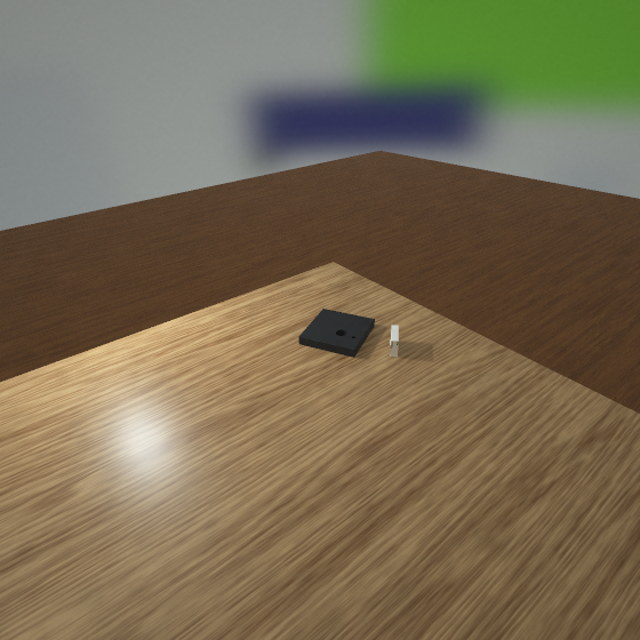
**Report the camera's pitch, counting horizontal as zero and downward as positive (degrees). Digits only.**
32

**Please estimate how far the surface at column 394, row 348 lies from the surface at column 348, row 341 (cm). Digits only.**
9

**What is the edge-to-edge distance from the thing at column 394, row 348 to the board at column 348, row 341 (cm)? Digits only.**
5

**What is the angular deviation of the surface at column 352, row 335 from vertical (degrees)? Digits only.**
89

